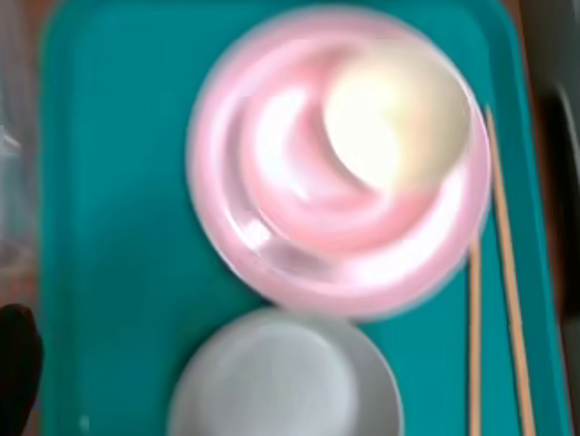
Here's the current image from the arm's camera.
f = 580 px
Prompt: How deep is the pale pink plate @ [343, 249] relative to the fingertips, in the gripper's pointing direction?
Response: 19.3 centimeters

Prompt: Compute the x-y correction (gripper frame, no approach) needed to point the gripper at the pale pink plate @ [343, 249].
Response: 1.4 centimeters right; 12.9 centimeters down

